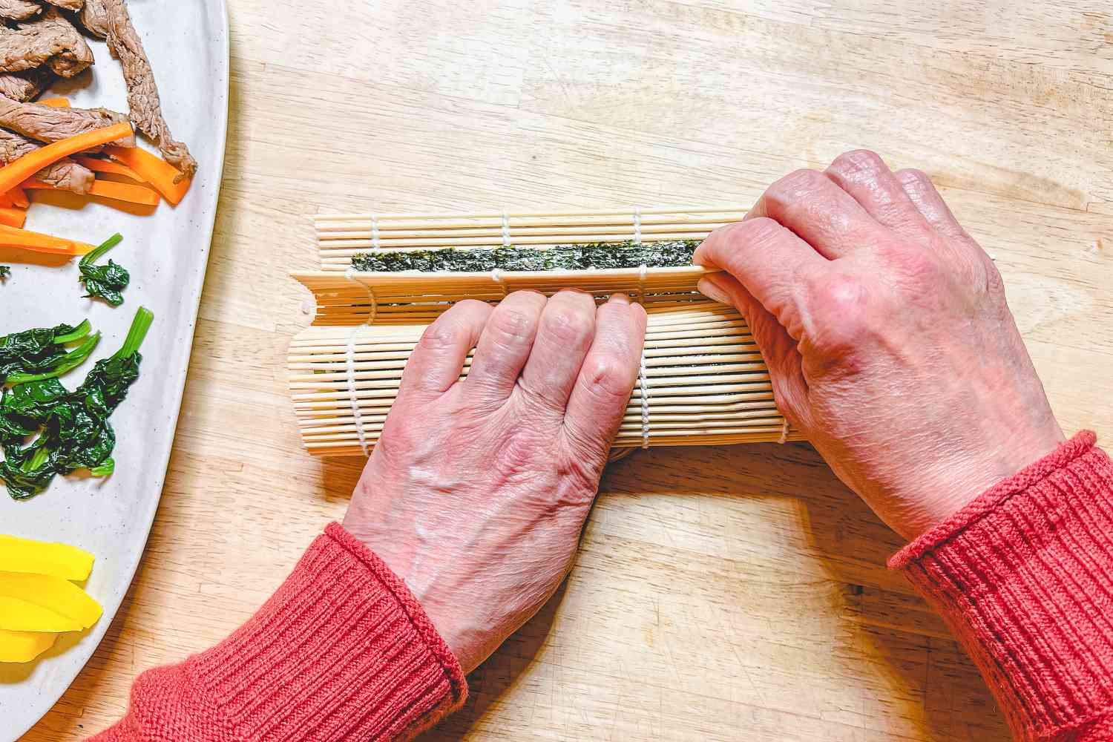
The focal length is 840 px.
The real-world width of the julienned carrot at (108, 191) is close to 0.8 cm.
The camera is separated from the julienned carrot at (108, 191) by 40.6 cm.
